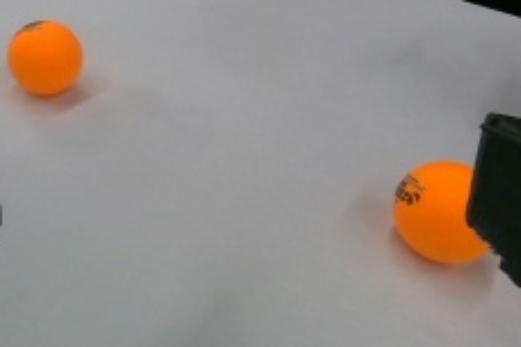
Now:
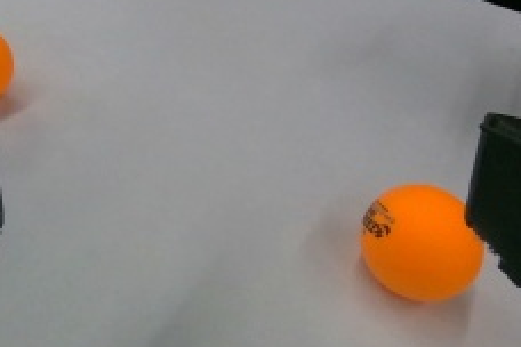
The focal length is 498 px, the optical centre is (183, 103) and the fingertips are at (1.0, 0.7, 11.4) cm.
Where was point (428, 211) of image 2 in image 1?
[453, 181]
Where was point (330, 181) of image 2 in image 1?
[364, 165]
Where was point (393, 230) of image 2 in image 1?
[422, 197]
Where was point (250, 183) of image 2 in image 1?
[291, 165]
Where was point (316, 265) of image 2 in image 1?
[351, 237]
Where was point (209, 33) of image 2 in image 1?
[249, 39]
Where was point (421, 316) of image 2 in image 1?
[448, 277]
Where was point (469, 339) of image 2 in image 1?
[491, 300]
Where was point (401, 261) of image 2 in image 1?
[429, 225]
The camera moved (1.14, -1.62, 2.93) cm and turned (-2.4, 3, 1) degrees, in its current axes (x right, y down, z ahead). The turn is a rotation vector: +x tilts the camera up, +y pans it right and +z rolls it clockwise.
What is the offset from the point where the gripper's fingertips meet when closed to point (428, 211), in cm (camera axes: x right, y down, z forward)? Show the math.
Match in image 1: (453, 181)
Lens distortion: small
Without the rotation = (453, 181) rotated by (2.4, -3, -1) degrees = (420, 154)
Parallax in y = 154 − 211 = -57 px
Pixels from centre = 154 − 103 = 51 px
Depth = (focal length × move down − pixels from centre × move ahead) ÷ parallax = (498 × (-1.62) − 51 × 2.93) ÷ (-57) = (-806.76 − 149.43) ÷ (-57) = -956.19 ÷ (-57) = 16.8 cm
Right of the camera = (x − centre x) × depth ÷ focal length = (428 − 183) × 16.8 ÷ 498 = 8.3 cm
Down from the camera = (y − centre y) × depth ÷ focal length = (211 − 103) × 16.8 ÷ 498 = 3.6 cm
Offset = (right, down, depth) − fingertips = (8.3, 3.6, 16.8) − (1.0, 0.7, 11.4) = (7.3, 2.9, 5.4) cm
Is that point where the fingertips would close? no
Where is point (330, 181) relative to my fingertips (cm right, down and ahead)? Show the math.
Match in image 1: (364, 165)
Lens distortion: small
Without the rotation = (364, 165) rotated by (2.4, -3, -1) degrees = (335, 140)
Parallax in y = 140 − 181 = -41 px
Pixels from centre = 140 − 103 = 37 px
Depth = (focal length × move down − pixels from centre × move ahead) ÷ parallax = (498 × (-1.62) − 37 × 2.93) ÷ (-41) = (-806.76 − 108.41) ÷ (-41) = -915.17 ÷ (-41) = 22.3 cm
Right of the camera = (x − centre x) × depth ÷ focal length = (330 − 183) × 22.3 ÷ 498 = 6.6 cm
Down from the camera = (y − centre y) × depth ÷ focal length = (181 − 103) × 22.3 ÷ 498 = 3.5 cm
Offset = (right, down, depth) − fingertips = (6.6, 3.5, 22.3) − (1.0, 0.7, 11.4) = (5.6, 2.8, 10.9) cm
Is that point where the fingertips would close? no
